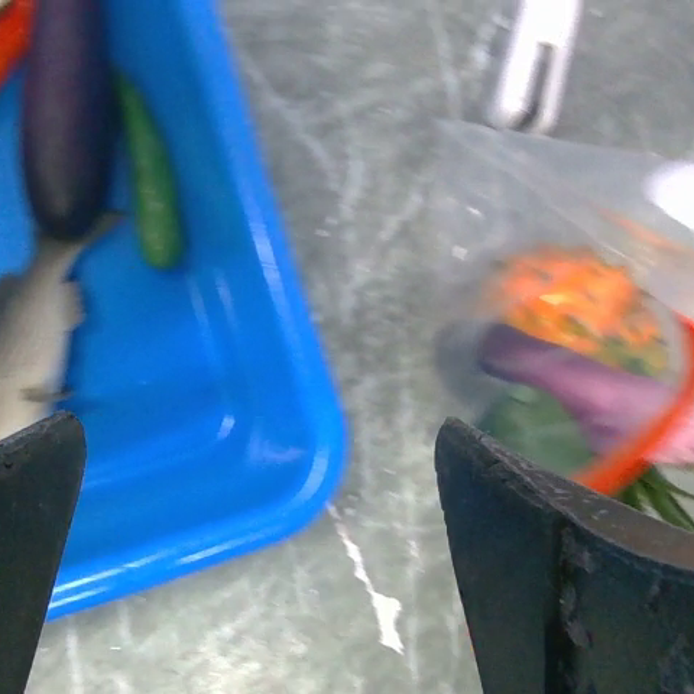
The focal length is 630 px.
Counting only the direction the gripper points, the purple eggplant seen at 70,116 is ahead of the jaw tips by 8.9 in.
In the left-right direction, the purple eggplant seen at 70,116 is displaced from the claw by 4.3 in left.
